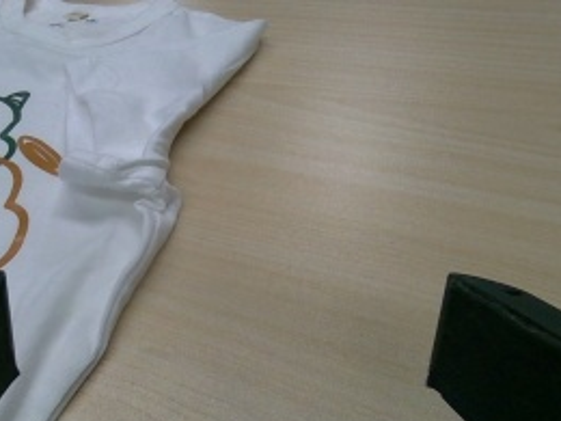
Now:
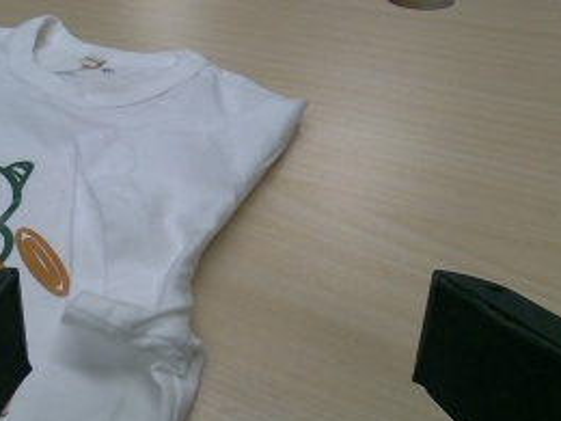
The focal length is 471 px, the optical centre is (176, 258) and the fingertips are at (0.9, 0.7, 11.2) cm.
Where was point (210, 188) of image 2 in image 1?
[181, 88]
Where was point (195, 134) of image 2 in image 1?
[168, 53]
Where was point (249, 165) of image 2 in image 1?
[215, 67]
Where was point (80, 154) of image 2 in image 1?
[70, 77]
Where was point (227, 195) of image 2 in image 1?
[197, 89]
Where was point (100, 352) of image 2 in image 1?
[92, 205]
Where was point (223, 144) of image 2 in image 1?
[193, 56]
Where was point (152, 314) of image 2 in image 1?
[134, 160]
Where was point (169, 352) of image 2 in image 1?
[149, 190]
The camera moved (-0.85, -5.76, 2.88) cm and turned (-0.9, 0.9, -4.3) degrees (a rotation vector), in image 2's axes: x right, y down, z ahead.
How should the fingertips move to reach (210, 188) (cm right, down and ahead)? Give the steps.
In image 1: (181, 88)
Lens distortion: small
Without the rotation = (181, 88) rotated by (0.9, -0.9, 4.3) degrees = (187, 80)
Parallax in y = 80 − 188 = -108 px
Pixels from centre = 80 − 258 = -178 px
Depth = (focal length × move down − pixels from centre × move ahead) / parallax = (471 × (-5.76) − (-178) × 2.88) / (-108) = (-2712.96 − (-512.64)) / (-108) = -2200.32 / (-108) = 20.4 cm
Right of the camera = (x − centre x) × depth / focal length = (210 − 176) × 20.4 / 471 = 1.5 cm
Down from the camera = (y − centre y) × depth / focal length = (188 − 258) × 20.4 / 471 = -3.0 cm
From the fingertips = (right, down, depth) − fingertips = (1.5, -3.0, 20.4) − (0.9, 0.7, 11.2) = (0.6, -3.7, 9.2) cm
Between the fingers? no
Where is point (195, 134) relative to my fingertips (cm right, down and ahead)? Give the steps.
In image 1: (168, 53)
Lens distortion: small
Without the rotation = (168, 53) rotated by (0.9, -0.9, 4.3) degrees = (176, 44)
Parallax in y = 44 − 134 = -90 px
Pixels from centre = 44 − 258 = -214 px
Depth = (focal length × move down − pixels from centre × move ahead) / parallax = (471 × (-5.76) − (-214) × 2.88) / (-90) = (-2712.96 − (-616.32)) / (-90) = -2096.64 / (-90) = 23.3 cm
Right of the camera = (x − centre x) × depth / focal length = (195 − 176) × 23.3 / 471 = 0.9 cm
Down from the camera = (y − centre y) × depth / focal length = (134 − 258) × 23.3 / 471 = -6.1 cm
From the fingertips = (right, down, depth) − fingertips = (0.9, -6.1, 23.3) − (0.9, 0.7, 11.2) = (0.0, -6.8, 12.1) cm
Between the fingers? no
